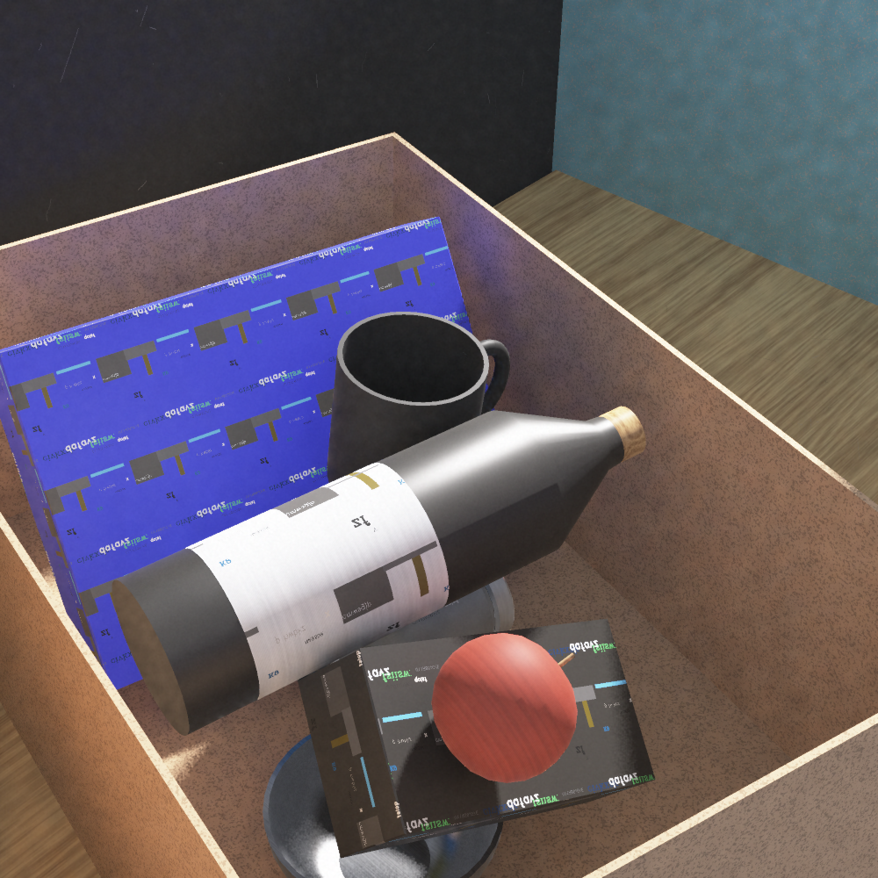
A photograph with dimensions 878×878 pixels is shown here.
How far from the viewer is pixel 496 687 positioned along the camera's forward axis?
768mm

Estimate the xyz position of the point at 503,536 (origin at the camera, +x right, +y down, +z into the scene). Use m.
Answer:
(0.035, 0.052, 0.867)

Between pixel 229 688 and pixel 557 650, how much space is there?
0.190m

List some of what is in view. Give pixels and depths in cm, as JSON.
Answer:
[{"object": "bottle", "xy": [361, 557], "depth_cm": 83.1}]

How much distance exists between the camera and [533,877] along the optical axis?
927mm

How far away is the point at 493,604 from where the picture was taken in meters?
1.037

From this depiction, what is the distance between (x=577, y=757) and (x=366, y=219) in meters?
0.489

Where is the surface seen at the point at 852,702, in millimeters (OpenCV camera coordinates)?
(238, 152, 926)

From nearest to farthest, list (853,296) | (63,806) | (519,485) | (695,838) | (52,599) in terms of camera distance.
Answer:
(695,838) < (52,599) < (519,485) < (63,806) < (853,296)

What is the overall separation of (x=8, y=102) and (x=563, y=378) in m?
0.406

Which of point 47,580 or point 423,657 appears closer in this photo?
point 423,657

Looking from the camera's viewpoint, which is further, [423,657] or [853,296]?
[853,296]

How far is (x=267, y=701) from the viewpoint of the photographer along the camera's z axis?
1.030 m

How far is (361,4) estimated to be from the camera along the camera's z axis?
1268mm

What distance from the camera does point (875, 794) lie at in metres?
0.780

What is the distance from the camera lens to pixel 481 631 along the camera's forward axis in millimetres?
1032

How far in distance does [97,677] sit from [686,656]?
1.478ft

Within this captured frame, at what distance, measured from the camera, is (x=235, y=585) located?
80.9 centimetres
